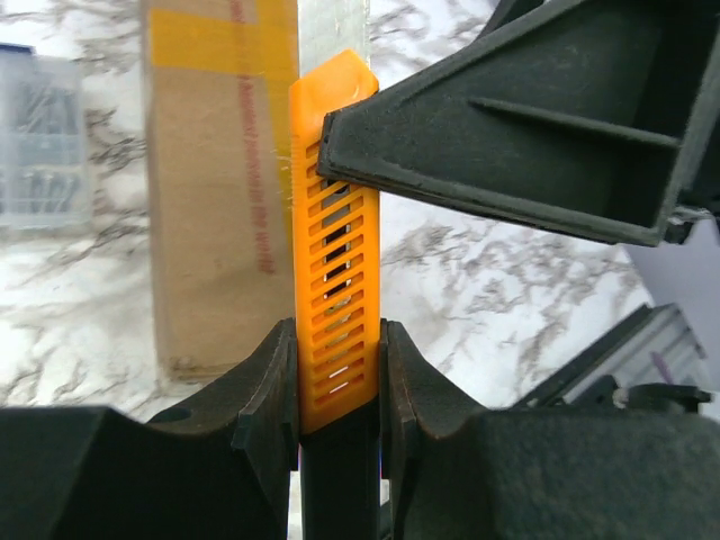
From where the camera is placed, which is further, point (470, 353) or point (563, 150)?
point (470, 353)

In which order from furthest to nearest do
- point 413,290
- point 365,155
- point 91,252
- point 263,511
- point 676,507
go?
point 413,290, point 91,252, point 365,155, point 263,511, point 676,507

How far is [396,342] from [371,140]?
52 millimetres

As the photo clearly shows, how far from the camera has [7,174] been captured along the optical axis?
30.2 centimetres

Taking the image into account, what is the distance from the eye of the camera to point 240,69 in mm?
291

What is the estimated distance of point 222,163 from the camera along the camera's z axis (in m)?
0.27

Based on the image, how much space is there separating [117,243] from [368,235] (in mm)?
316

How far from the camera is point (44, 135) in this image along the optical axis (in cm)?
32.1

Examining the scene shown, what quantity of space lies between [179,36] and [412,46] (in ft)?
1.28

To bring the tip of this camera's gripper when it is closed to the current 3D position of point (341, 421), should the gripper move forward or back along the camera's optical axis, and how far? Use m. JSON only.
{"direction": "back", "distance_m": 0.027}

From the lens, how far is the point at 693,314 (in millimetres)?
645

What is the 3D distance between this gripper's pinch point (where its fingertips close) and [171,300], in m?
0.13

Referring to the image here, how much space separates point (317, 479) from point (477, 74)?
114mm

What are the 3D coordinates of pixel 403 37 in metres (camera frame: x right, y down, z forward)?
(0.053, -0.318, 0.585)

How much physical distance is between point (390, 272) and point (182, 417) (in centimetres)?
40.2

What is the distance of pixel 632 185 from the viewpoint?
108 millimetres

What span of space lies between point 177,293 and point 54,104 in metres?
0.22

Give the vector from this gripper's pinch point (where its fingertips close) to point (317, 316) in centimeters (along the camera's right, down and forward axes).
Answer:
(-0.6, -0.8, -3.0)

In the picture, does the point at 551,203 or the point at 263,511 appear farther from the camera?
the point at 551,203

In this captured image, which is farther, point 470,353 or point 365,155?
point 470,353

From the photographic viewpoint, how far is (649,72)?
0.358ft

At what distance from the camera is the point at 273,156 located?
283mm

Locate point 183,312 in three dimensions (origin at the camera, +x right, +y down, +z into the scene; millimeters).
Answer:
(-95, 19, 232)

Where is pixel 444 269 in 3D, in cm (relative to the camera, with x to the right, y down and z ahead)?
(9.1, -0.7, 49.8)

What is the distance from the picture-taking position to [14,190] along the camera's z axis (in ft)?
0.99

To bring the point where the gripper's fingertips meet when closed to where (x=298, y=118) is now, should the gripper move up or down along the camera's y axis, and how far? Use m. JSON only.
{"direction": "up", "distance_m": 0.059}

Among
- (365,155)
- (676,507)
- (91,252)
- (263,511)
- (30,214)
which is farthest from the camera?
(91,252)
